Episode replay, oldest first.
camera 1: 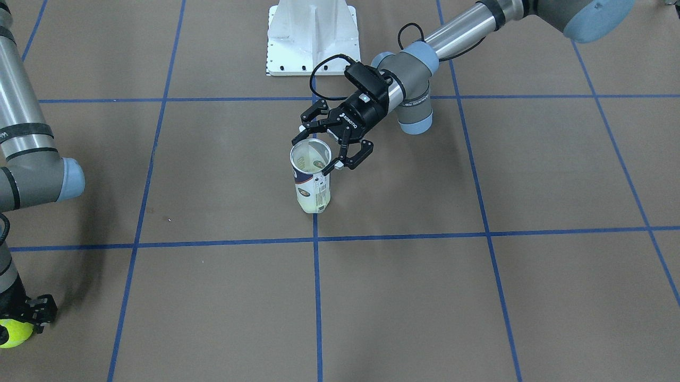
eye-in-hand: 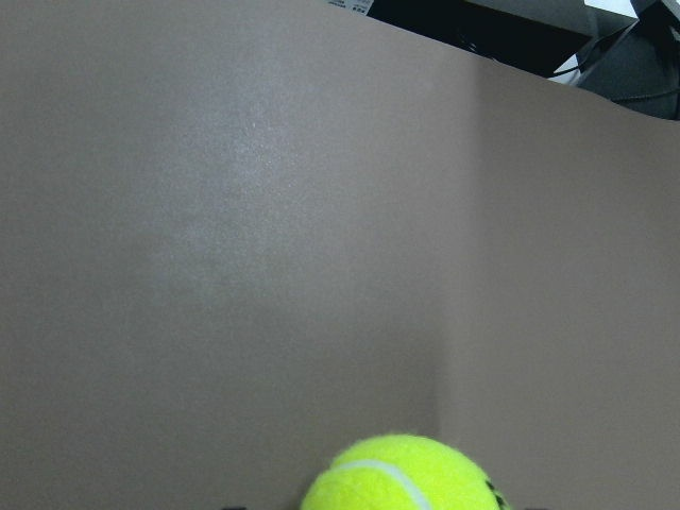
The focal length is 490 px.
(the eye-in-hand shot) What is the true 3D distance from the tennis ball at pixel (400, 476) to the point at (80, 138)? Around 16.7 centimetres.
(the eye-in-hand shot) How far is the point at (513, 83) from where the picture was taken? Around 28.2 centimetres.
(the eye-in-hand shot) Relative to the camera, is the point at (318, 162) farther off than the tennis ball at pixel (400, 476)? Yes.
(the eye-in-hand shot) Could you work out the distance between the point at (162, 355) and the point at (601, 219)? Around 23.5 centimetres.
